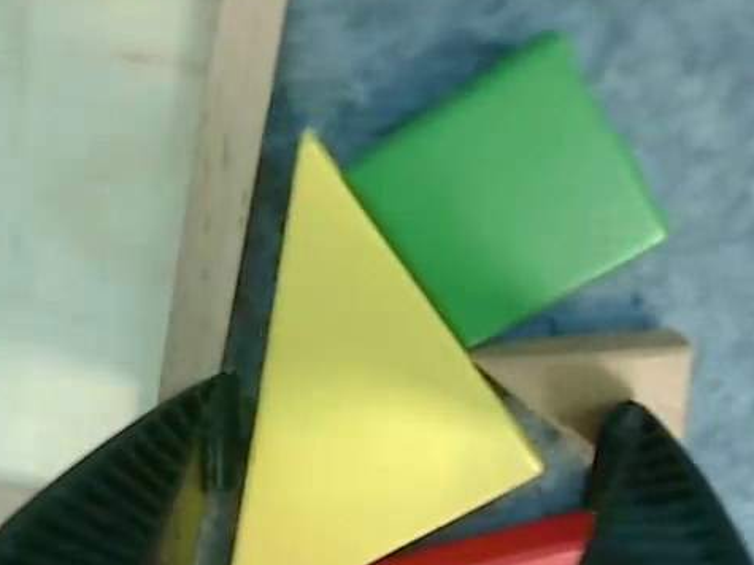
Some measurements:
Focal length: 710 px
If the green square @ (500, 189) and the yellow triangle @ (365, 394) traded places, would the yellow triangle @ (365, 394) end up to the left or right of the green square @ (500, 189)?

right

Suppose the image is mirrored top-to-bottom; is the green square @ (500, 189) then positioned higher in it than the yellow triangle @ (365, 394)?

no

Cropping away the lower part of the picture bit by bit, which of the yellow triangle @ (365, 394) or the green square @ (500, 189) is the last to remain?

the green square

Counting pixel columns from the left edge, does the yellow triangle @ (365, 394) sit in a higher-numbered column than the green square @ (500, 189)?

no

